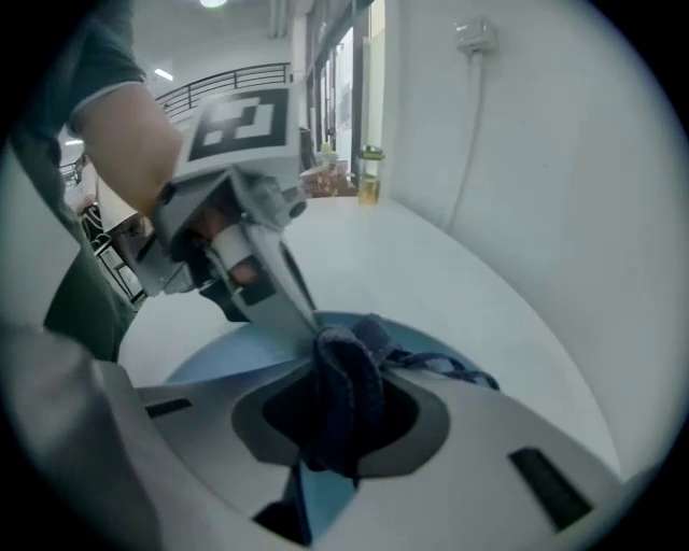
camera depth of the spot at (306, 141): 87.2 inches
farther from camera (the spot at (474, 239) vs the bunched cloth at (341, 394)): the spot at (474, 239)
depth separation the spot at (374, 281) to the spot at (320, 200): 11.7 inches
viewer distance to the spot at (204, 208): 2.6 inches
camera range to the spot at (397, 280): 9.4 inches
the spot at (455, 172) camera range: 12.4 inches
